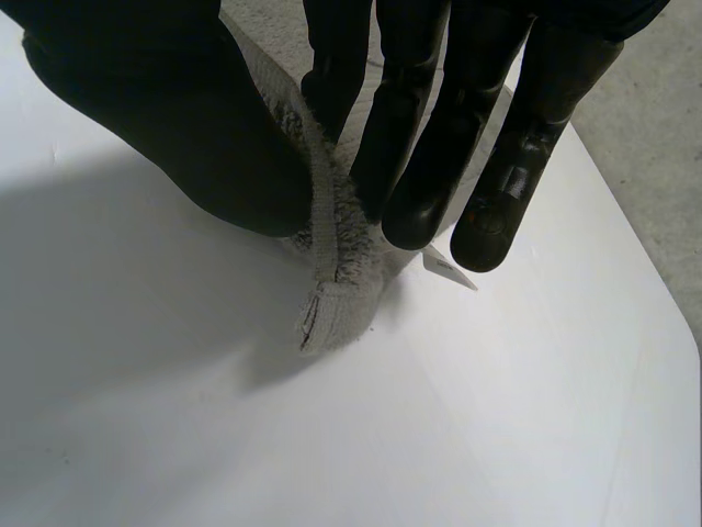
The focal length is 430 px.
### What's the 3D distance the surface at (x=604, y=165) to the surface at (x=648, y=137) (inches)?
approx. 2.3in

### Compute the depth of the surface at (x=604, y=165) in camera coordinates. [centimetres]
approx. 60.5cm

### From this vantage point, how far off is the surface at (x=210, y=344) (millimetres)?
approx. 144mm

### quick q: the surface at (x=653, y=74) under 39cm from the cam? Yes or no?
no

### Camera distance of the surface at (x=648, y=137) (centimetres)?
approx. 56.5cm

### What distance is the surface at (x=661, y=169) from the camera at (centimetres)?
approx. 56.8cm

